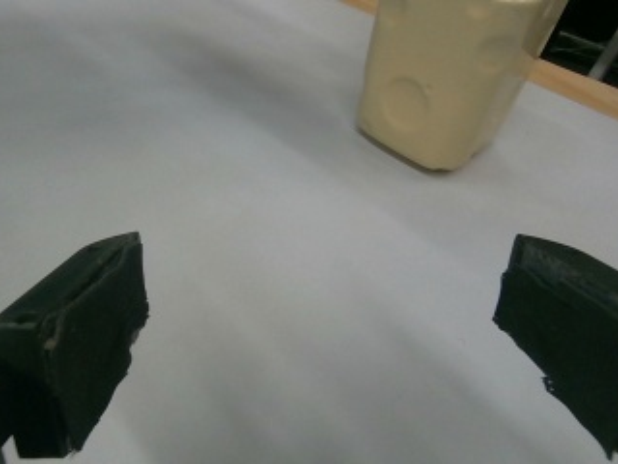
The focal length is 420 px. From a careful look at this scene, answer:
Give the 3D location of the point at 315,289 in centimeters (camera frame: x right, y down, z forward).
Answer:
(0.3, 2.9, 21.3)

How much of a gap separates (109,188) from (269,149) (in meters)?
0.105

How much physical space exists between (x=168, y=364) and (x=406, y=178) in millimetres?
180

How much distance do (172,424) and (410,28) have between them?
222 mm

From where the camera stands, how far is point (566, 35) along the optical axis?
5.932 ft

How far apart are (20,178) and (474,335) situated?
27.0 cm

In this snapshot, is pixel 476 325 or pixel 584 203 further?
pixel 584 203

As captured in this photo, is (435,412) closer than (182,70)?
Yes

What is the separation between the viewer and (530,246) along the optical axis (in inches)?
3.23

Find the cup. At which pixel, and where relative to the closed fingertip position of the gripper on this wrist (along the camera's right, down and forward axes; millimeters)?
[452,80], offset (74, -86, 112)

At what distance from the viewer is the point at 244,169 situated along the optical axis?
0.875 feet

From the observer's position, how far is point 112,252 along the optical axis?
3.08 inches

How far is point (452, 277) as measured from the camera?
22.6 cm

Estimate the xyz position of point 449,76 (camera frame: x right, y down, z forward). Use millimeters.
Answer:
(73, -82, 226)

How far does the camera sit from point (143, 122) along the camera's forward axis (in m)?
0.289

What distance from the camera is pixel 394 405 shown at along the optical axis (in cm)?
18.0

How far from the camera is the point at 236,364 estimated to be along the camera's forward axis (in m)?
0.184

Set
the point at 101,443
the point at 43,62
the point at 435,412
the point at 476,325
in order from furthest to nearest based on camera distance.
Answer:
the point at 43,62
the point at 476,325
the point at 435,412
the point at 101,443
